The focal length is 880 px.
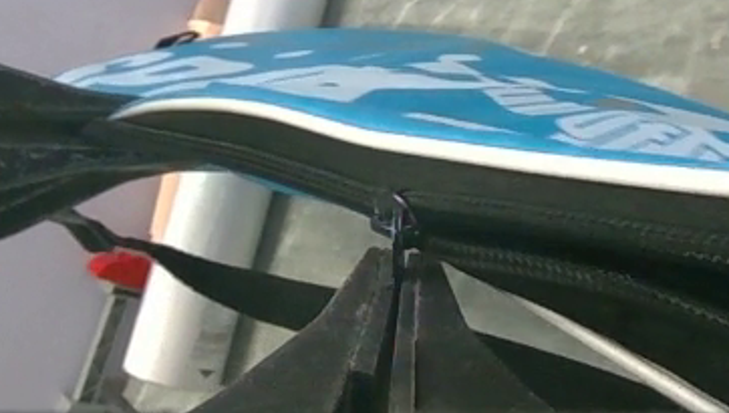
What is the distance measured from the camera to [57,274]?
2.498 ft

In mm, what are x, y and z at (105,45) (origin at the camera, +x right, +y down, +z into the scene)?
(-214, -135, 742)

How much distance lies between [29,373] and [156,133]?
1.917ft

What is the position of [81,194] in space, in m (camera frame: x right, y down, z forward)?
(-0.087, -0.004, 0.279)

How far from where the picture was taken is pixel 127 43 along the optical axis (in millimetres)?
751

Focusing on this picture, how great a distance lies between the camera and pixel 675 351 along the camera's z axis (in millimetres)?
130

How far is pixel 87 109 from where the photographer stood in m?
0.260

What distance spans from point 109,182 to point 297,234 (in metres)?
0.316

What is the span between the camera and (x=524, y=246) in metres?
0.147

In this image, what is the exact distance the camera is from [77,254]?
769mm

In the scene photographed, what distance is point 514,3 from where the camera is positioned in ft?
1.526

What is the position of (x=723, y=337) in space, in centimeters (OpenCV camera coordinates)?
(5.1, 1.9, 12.1)

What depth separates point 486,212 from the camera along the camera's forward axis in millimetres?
148

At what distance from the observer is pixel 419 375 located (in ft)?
0.294

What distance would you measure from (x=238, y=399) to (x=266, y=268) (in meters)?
0.530
